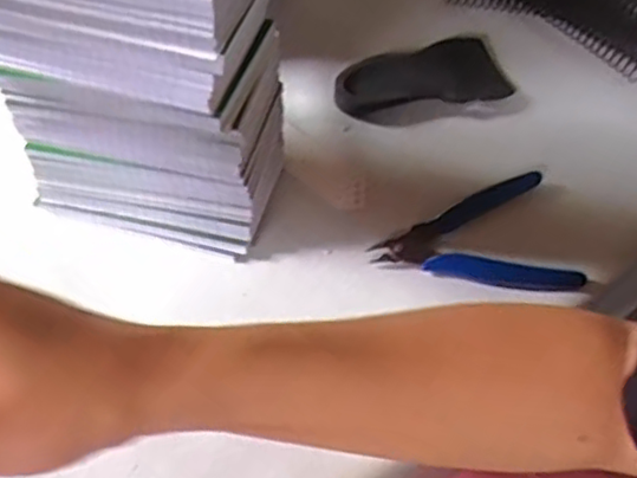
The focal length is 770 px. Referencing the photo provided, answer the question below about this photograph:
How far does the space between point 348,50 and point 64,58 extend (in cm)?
28.7

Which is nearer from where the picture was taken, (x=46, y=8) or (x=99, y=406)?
(x=99, y=406)

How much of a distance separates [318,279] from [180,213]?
8.8cm

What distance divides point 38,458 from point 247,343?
0.075 meters

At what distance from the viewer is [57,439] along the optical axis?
219 mm

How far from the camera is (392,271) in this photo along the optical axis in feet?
1.456

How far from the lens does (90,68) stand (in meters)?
0.364

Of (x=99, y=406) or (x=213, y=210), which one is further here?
(x=213, y=210)

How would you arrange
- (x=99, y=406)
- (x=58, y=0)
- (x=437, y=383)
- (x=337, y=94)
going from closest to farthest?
1. (x=99, y=406)
2. (x=437, y=383)
3. (x=58, y=0)
4. (x=337, y=94)

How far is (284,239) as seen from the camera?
1.502ft

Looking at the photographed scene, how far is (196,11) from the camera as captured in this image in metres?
0.313

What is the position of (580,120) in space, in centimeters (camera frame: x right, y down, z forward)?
(18.1, -8.2, 52.5)

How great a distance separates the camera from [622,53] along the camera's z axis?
0.548m

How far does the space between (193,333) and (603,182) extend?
33.7cm

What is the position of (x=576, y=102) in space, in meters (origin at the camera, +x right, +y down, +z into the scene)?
(0.179, -0.095, 0.529)

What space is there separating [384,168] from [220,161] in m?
0.127

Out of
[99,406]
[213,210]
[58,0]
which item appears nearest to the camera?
[99,406]

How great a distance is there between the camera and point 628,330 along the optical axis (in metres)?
0.312

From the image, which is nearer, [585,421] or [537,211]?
[585,421]

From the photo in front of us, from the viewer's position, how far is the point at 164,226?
45.0 cm

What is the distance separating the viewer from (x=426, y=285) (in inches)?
17.38

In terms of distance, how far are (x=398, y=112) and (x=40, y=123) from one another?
225 mm

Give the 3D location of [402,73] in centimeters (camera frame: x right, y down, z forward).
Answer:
(5.7, -11.3, 52.4)
